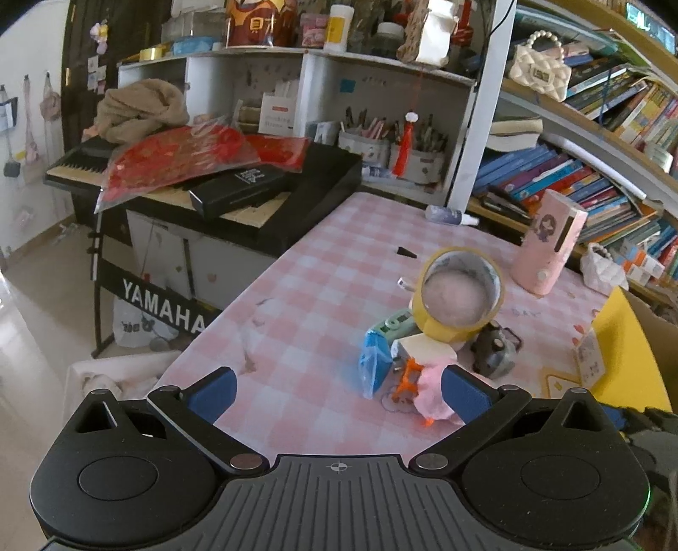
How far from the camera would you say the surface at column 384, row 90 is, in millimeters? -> Approximately 761 millimeters.
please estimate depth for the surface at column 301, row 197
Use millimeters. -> It's 504 millimeters away.
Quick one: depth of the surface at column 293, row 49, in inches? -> It's roughly 22.7 inches from the lens.
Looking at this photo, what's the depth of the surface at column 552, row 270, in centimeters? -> It's 41.8 centimeters away.
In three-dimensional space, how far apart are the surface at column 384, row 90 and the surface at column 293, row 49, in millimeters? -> Estimated: 299 millimeters.
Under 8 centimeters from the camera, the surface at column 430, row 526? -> yes
